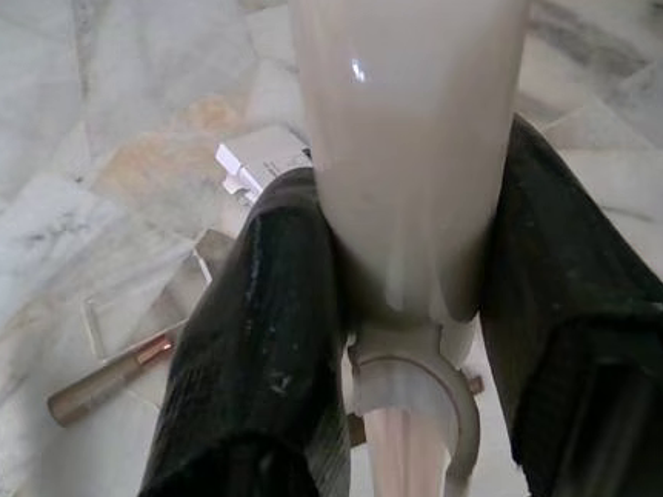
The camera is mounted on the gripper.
Question: Is the point at <360, 180> at a shallower depth than the point at <11, 328>? Write 1 for yes and 0 for no.
Answer: 1

Question: Depth of the point at <393, 225> from the viewer, in cm? No need to be exact. Digits only.
Answer: 7

Question: How far off is the point at <645, 2> from whoever took this picture, in cm? No need to be exact. Digits only.
Answer: 108

Question: The point at <442, 394> is it farther from camera than the point at <126, 251>? Write 1 for yes and 0 for no.
Answer: 0

Question: How far would I have to move to get from the point at <11, 328> to the point at <442, 394> in a straight line, in cm? No need to be exact. Digits only.
Answer: 93

